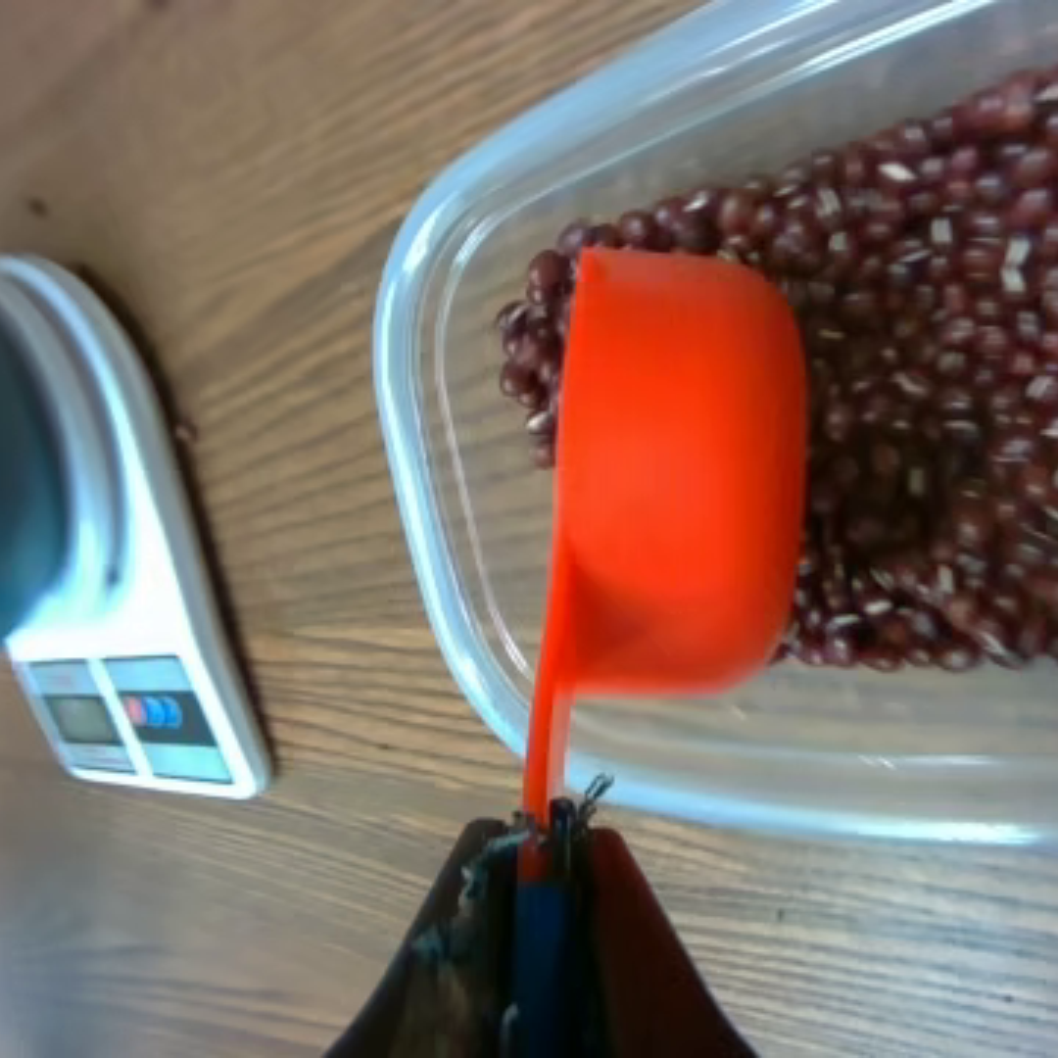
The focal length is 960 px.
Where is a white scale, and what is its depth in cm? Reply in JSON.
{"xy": [127, 674], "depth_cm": 37.6}
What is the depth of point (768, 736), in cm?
22.6
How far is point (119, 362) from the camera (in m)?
0.334
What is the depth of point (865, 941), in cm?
22.9
